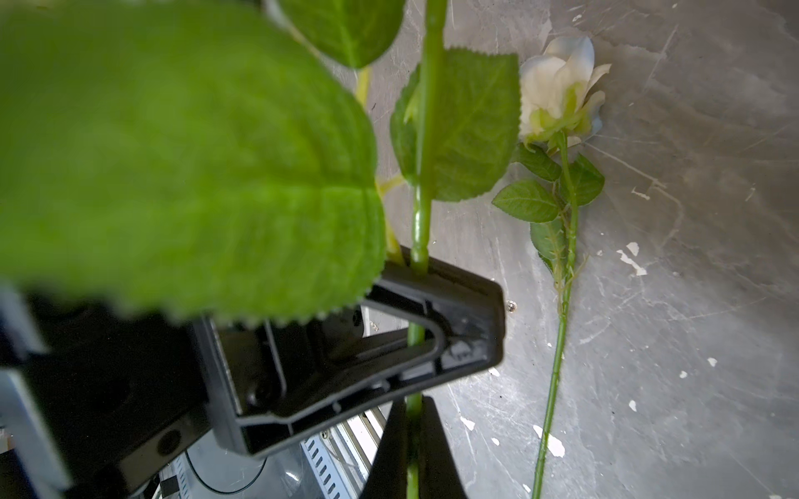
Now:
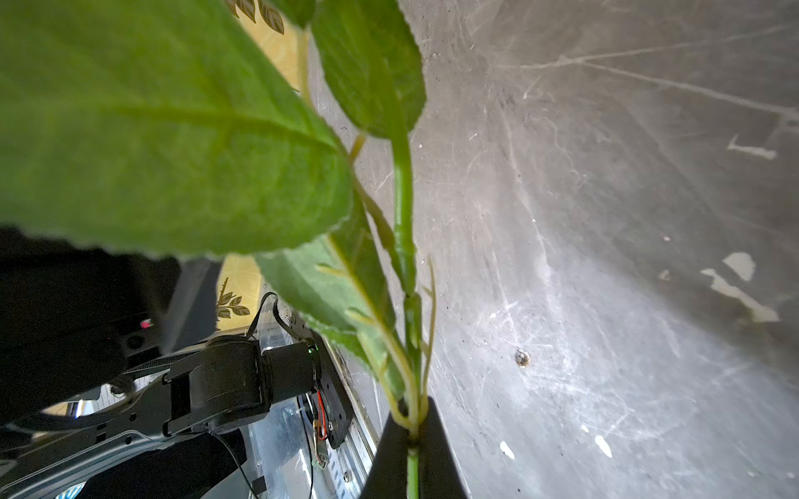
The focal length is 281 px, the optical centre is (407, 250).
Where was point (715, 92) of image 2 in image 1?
[628, 164]
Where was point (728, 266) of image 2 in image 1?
[628, 249]
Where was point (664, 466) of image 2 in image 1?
[592, 357]
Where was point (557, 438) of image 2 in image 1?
[531, 354]
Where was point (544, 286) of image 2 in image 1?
[530, 260]
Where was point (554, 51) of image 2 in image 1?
hidden
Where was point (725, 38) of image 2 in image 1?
[634, 140]
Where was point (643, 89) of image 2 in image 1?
[596, 155]
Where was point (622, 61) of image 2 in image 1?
[587, 137]
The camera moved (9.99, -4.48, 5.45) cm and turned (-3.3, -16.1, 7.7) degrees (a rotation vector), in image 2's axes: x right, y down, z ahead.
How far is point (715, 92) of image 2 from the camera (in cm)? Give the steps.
Same point in image 1: (628, 164)
Lens distortion: small, but non-square pixels can throw off triangulation
Depth by eye ~ 10.9 cm
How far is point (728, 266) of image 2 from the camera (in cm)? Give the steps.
Same point in image 1: (628, 249)
Lens distortion: small
Without the rotation = (628, 249) rotated by (3.3, 16.1, -7.7) degrees = (795, 183)
Parallax in y = 183 - 266 = -83 px
Pixels from centre = 183 - 250 = -67 px
Depth = (focal length * move down - pixels from centre * move ahead) / parallax = (281 * (-4.48) - (-67) * 5.45) / (-83) = (-1258.88 - (-365.15)) / (-83) = -893.73 / (-83) = 10.8 cm
